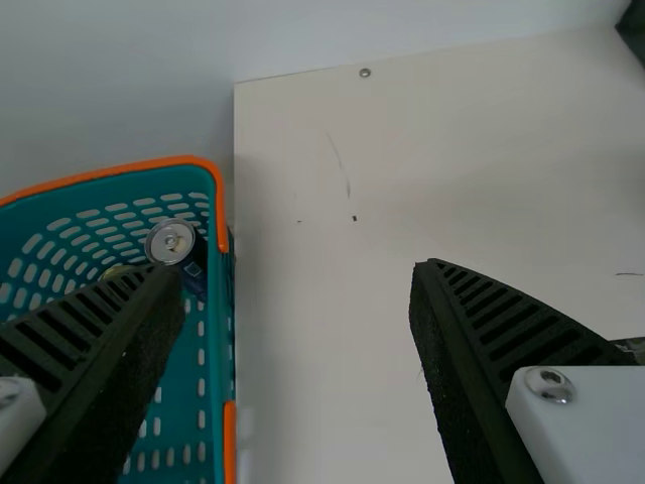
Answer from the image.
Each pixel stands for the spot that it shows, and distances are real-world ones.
| Distance (pixel (178, 375), pixel (352, 336)) | 10 inches |
| point-to-point distance pixel (331, 248)–pixel (356, 257) | 1 inch |
| Euclidean distance pixel (410, 338) to pixel (22, 29) | 20 inches |
| estimated depth of pixel (410, 338) | 14 inches |
| pixel (352, 336) depth | 14 inches |
| farthest of pixel (239, 107) and pixel (356, 257) | pixel (239, 107) |
